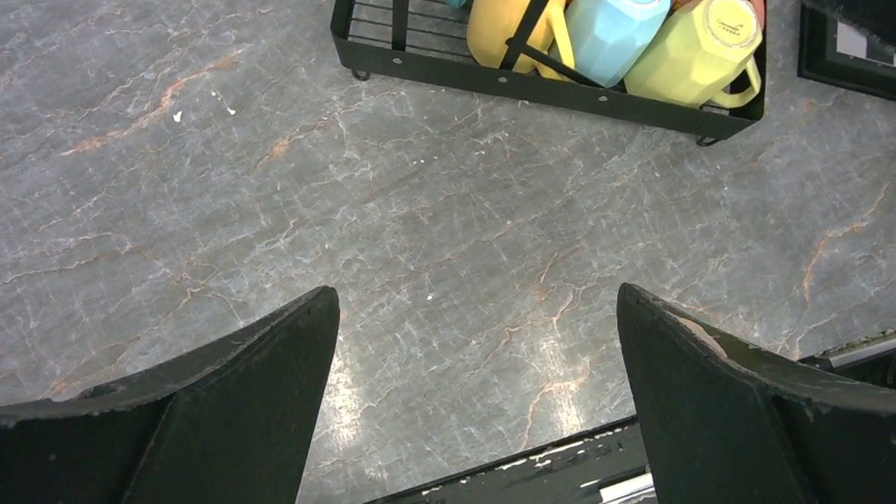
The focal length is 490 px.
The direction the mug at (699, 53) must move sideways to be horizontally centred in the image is left.
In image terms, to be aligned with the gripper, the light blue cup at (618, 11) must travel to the left.
